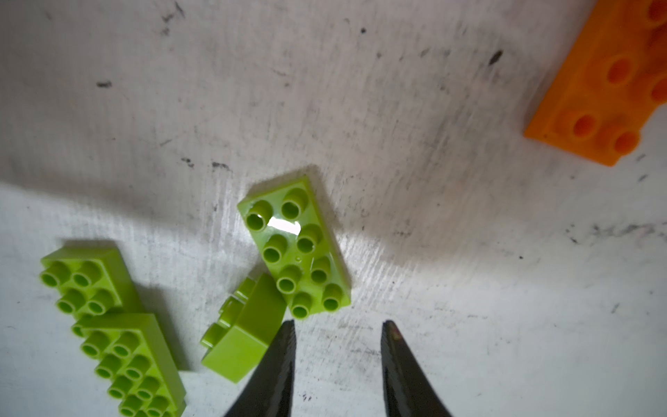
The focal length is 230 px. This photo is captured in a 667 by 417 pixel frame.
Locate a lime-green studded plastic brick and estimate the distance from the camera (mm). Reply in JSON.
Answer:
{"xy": [294, 245], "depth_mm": 106}

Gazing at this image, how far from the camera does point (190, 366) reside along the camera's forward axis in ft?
0.495

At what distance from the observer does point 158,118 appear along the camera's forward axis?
9.9 cm

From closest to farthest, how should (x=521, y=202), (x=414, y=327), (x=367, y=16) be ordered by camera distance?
(x=367, y=16)
(x=521, y=202)
(x=414, y=327)

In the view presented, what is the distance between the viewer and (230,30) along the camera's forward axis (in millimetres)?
87

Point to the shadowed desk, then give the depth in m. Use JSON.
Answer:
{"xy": [397, 144], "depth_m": 0.102}

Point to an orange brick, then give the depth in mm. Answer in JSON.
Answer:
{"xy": [595, 90], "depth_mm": 81}

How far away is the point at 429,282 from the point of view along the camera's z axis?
0.127 metres

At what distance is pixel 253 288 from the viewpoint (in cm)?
11.3

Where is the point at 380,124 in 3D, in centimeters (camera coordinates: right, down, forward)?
(1.7, -3.1, 9.9)

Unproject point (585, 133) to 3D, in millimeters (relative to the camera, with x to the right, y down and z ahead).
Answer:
(89, -24, 84)

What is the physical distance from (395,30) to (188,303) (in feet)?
0.530

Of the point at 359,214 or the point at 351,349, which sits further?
the point at 351,349

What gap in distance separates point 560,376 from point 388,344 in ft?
0.505

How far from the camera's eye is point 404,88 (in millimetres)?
94

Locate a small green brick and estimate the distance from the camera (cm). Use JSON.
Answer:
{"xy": [245, 339], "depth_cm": 9.7}

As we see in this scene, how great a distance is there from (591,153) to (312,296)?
0.127m

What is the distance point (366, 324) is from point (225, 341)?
0.077 meters

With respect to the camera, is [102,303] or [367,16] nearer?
[367,16]

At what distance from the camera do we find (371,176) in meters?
0.107

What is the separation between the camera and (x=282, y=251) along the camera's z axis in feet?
0.341
